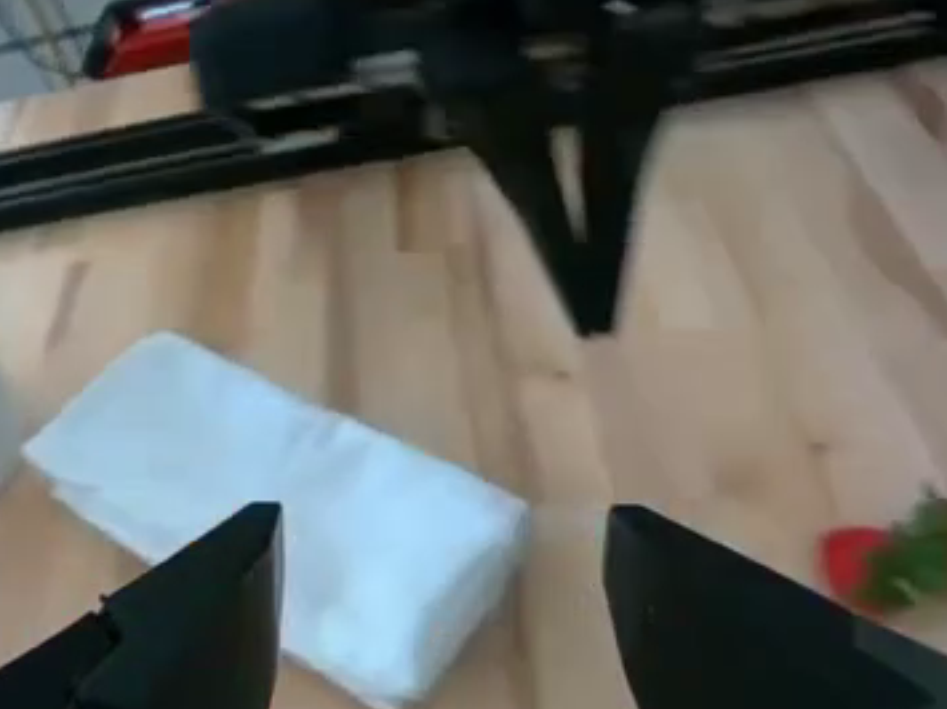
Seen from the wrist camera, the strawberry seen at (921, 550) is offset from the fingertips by 7.5 inches to the right.
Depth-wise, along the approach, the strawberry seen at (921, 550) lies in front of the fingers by 7.0 inches.
